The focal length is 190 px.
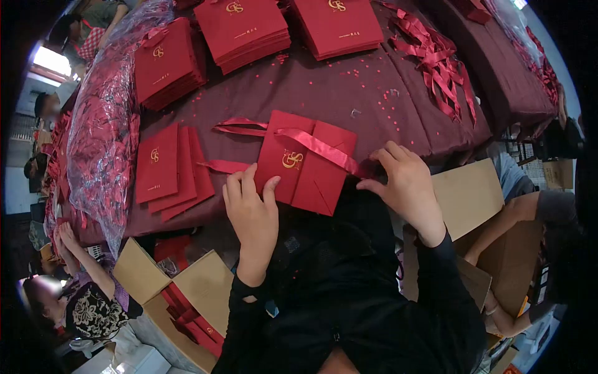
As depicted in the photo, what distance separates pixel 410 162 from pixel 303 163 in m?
0.159

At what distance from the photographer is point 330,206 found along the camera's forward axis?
30.2 centimetres

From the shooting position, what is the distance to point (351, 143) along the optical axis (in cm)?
29.2

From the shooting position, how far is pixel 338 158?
0.290m

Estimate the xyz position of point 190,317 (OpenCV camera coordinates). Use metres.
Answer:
(-0.430, 0.515, 0.537)

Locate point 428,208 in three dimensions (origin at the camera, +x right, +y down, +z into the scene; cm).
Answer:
(17.7, 2.9, 21.5)

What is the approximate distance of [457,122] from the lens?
0.879 feet

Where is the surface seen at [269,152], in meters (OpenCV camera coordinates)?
(-0.045, -0.055, 0.296)

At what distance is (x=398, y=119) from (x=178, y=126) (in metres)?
0.411

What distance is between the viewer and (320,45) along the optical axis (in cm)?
26.0

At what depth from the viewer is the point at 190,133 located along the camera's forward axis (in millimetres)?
306

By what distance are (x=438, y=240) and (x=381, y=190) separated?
4.96 inches

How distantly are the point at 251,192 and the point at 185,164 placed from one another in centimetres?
15.1

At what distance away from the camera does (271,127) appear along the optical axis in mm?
285

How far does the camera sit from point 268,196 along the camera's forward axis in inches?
11.20

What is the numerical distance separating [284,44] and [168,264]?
163.3 cm

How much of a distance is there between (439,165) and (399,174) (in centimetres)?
38.6

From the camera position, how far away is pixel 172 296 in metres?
0.569
